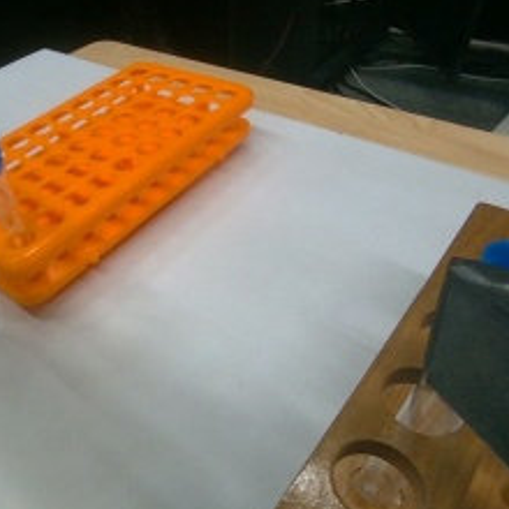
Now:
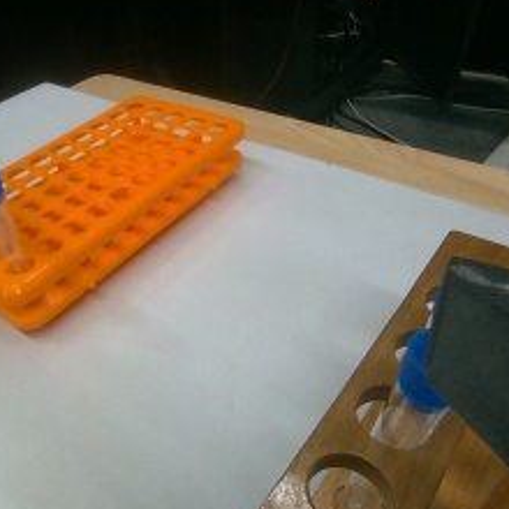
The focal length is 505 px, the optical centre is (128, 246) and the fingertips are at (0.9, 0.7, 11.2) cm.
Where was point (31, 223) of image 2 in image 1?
[31, 194]
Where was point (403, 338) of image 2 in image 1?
[429, 318]
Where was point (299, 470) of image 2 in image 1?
[323, 458]
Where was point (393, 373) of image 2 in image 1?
[422, 355]
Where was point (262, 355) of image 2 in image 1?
[274, 332]
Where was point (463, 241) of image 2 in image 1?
[492, 215]
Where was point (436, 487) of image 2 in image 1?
[470, 476]
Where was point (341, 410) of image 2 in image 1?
[366, 393]
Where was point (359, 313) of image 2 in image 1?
[377, 290]
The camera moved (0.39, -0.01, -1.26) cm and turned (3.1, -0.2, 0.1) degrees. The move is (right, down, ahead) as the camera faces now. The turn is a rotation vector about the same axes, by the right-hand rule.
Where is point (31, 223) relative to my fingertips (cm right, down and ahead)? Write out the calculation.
Match in image 1: (31, 194)
Lens distortion: small
Without the rotation = (31, 194) rotated by (-3.1, 0.2, -0.1) degrees = (33, 222)
Parallax in x = 33 − 31 = 2 px, too small to triangulate
Depth ≈ 33.1 cm
Right of the camera = (x − centre x) × depth ÷ focal length = (31 − 128) × 33.1 ÷ 505 = -6.4 cm
Down from the camera = (y − centre y) × depth ÷ focal length = (223 − 246) × 33.1 ÷ 505 = -1.5 cm
Offset = (right, down, depth) − fingertips = (-6.4, -1.5, 33.1) − (0.9, 0.7, 11.2) = (-7.3, -2.2, 21.9) cm
Is that point where the fingertips would close? no
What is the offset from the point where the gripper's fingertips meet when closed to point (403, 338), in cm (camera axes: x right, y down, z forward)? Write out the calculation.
Match in image 1: (429, 318)
Lens distortion: small
Without the rotation = (429, 318) rotated by (-3.1, 0.2, -0.1) degrees = (434, 346)
Parallax in x = 434 − 403 = 31 px
Pixels from centre = 434 − 128 = 306 px
Depth = (focal length × move right − pixels from centre × move ahead) ÷ parallax = (505 × 0.39 − 306 × (-1.26)) ÷ 31 = (196.95 − (-385.56)) ÷ 31 = 582.51 ÷ 31 = 18.8 cm
Right of the camera = (x − centre x) × depth ÷ focal length = (403 − 128) × 18.8 ÷ 505 = 10.2 cm
Down from the camera = (y − centre y) × depth ÷ focal length = (338 − 246) × 18.8 ÷ 505 = 3.4 cm
Offset = (right, down, depth) − fingertips = (10.2, 3.4, 18.8) − (0.9, 0.7, 11.2) = (9.3, 2.7, 7.6) cm
Is that point where the fingertips would close? no
